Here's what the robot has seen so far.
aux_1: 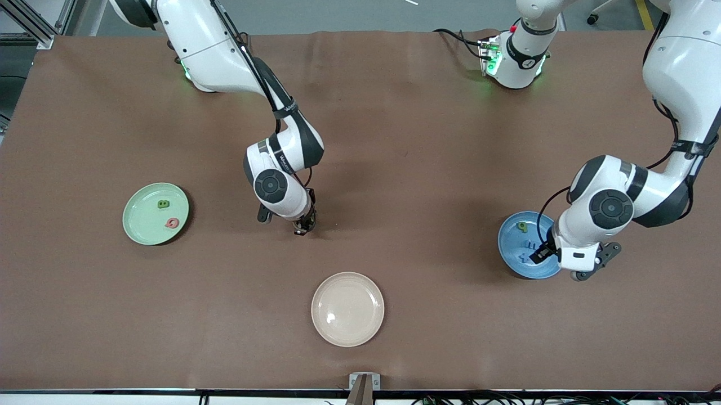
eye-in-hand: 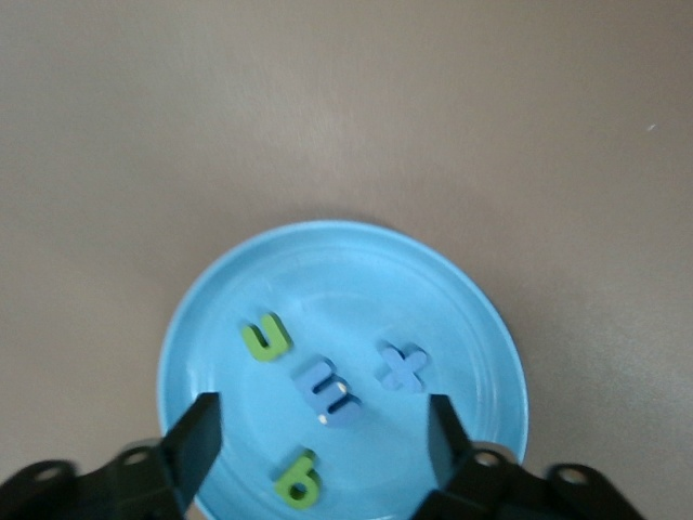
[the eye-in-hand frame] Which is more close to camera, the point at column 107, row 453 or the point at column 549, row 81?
the point at column 549, row 81

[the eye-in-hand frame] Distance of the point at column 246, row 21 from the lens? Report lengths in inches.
approximately 9.5 in

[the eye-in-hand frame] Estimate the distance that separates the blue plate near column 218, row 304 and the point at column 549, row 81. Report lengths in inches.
approximately 8.6 in

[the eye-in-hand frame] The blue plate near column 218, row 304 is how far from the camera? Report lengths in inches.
approximately 9.5 in

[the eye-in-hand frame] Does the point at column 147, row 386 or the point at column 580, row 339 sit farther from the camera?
the point at column 147, row 386

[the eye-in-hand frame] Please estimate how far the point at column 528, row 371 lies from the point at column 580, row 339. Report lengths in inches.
approximately 1.3 in

